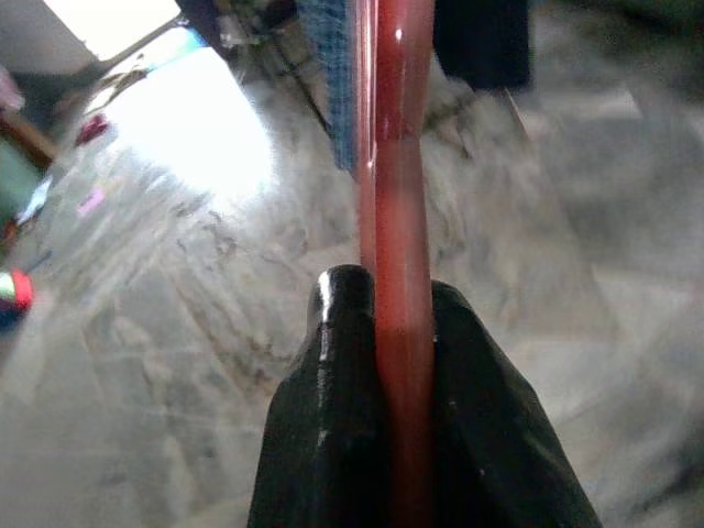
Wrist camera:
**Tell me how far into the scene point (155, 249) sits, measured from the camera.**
142.8 centimeters

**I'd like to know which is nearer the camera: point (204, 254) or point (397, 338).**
point (397, 338)

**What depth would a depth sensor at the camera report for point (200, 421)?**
98.9 centimeters

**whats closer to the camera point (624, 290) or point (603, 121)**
point (624, 290)

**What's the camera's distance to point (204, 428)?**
97.8 centimeters

